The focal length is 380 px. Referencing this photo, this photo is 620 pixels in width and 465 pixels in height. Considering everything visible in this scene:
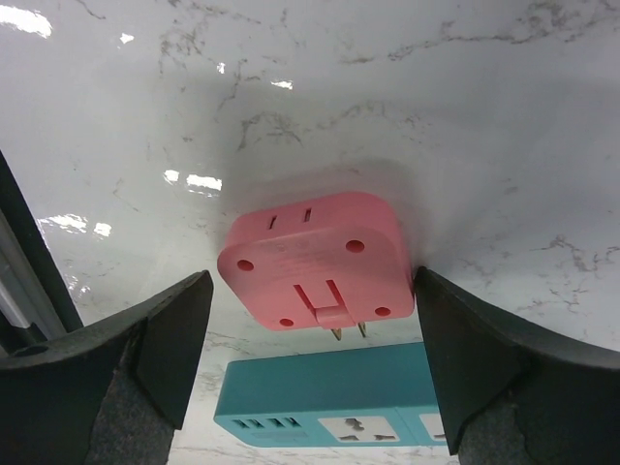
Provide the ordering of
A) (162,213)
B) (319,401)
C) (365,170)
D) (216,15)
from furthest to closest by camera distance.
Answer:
1. (319,401)
2. (162,213)
3. (365,170)
4. (216,15)

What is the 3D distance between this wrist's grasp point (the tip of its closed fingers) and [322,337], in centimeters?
5.4

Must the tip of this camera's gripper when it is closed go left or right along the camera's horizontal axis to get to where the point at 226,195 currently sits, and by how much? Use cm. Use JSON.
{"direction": "left", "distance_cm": 3.0}

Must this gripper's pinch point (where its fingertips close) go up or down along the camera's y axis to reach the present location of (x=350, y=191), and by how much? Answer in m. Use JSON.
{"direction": "up", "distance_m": 0.033}

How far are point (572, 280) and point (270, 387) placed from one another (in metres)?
0.148

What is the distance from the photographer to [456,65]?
9.5 centimetres

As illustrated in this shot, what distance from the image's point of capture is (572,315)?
15.6cm

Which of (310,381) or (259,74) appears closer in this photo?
(259,74)

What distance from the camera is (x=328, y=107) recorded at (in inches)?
4.21

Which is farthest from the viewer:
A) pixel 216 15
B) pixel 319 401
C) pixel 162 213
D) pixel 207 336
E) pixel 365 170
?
pixel 207 336

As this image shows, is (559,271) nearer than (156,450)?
No

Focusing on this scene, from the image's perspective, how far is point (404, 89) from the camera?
0.332 feet

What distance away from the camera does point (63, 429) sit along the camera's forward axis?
0.216ft

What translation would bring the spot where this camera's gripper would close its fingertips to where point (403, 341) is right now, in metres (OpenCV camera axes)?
(0.044, 0.034, 0.035)

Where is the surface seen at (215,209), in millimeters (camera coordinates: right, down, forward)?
(-37, -9, 139)

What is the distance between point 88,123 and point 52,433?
93mm

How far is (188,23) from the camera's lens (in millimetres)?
96

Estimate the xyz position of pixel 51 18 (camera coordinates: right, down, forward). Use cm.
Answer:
(-7.0, -5.7, 9.9)

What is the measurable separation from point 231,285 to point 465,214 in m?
0.087

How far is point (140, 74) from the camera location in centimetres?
10.7

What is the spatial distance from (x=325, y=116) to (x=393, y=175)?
29 millimetres

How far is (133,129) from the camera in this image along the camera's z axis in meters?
0.120

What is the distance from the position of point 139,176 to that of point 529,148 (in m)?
0.126

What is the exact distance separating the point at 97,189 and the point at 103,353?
83 mm

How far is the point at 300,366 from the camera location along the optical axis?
201 millimetres

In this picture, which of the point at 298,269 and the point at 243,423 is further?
the point at 243,423

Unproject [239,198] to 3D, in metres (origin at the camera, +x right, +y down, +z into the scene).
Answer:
(-0.027, -0.013, 0.134)
